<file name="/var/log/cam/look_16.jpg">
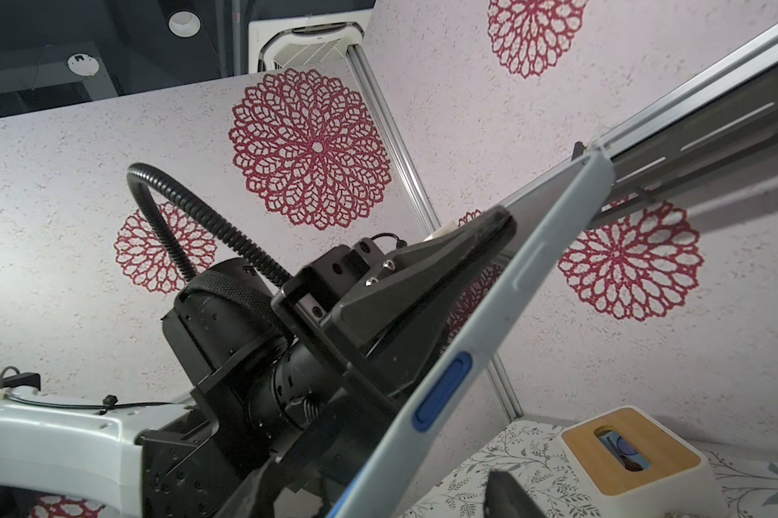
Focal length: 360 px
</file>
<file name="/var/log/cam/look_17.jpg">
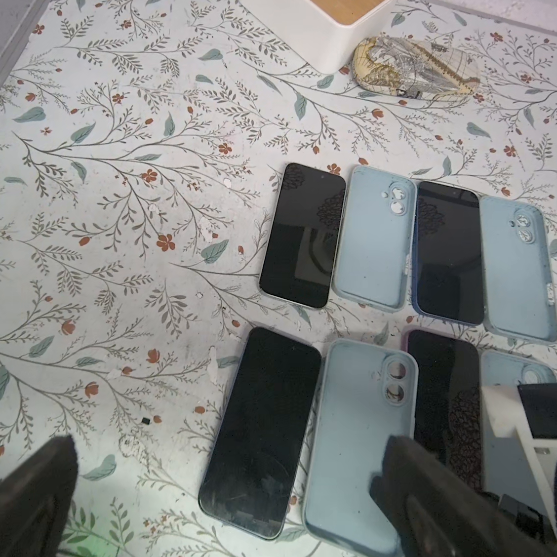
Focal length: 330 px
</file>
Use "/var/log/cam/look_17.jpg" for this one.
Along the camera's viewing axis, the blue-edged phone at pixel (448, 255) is 348 millimetres out.
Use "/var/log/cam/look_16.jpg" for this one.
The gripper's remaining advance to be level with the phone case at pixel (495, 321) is 12 millimetres.
